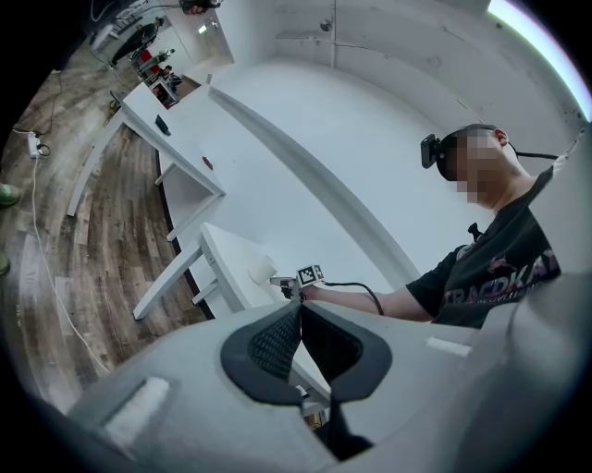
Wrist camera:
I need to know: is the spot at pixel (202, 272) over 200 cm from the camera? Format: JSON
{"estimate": false}

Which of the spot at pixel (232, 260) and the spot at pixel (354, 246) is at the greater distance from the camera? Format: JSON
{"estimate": "spot at pixel (354, 246)"}

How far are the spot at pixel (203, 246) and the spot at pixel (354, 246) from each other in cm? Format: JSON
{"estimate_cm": 89.8}

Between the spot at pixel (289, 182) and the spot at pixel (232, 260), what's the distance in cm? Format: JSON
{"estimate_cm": 84.9}

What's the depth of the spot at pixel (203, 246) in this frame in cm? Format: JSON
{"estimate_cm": 44.9}

